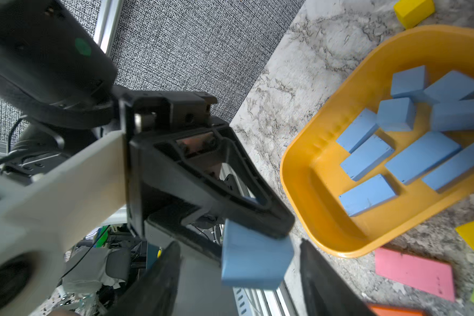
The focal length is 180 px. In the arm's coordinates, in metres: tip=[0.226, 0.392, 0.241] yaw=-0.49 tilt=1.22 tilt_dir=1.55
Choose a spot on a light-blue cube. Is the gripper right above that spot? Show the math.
Light-blue cube: at (253, 258)
Where the gripper would land: (241, 252)
Gap right in the picture ≈ 0.010 m
Gap up in the picture ≈ -0.002 m
Picture right, in the arm's axes = (cos(yaw), sin(yaw)) = (cos(-0.49), sin(-0.49)) = (0.882, -0.471)
Picture up, in the arm's axes = (-sin(yaw), cos(yaw)) = (0.471, 0.882)
Move = gap right * picture right + gap up * picture up = 0.010 * (0.882, -0.471) + (-0.002) * (0.471, 0.882) = (0.008, -0.006) m
Goal = tip + move = (0.226, 0.392) + (0.008, -0.006) = (0.234, 0.386) m
Length of the move = sqrt(0.008^2 + (-0.006)^2) = 0.010 m
Lined up (within 0.02 m)? 0.010 < 0.02, so yes
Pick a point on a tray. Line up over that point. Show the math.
Tray: at (304, 194)
Where the gripper would land: (241, 252)
Gap right in the picture ≈ -0.073 m, after correcting for the viewing angle (in raw pixels, the point is right of the landing spot)
Gap up in the picture ≈ 0.086 m
Picture right, in the arm's axes = (cos(yaw), sin(yaw)) = (cos(-0.49), sin(-0.49)) = (0.882, -0.471)
Picture up, in the arm's axes = (-sin(yaw), cos(yaw)) = (0.471, 0.882)
Move = gap right * picture right + gap up * picture up = -0.073 * (0.882, -0.471) + 0.086 * (0.471, 0.882) = (-0.024, 0.110) m
Goal = tip + move = (0.226, 0.392) + (-0.024, 0.110) = (0.202, 0.502) m
Length of the move = sqrt((-0.024)^2 + 0.110^2) = 0.113 m
Lined up before the move (within 0.02 m)? 0.113 >= 0.02, so no
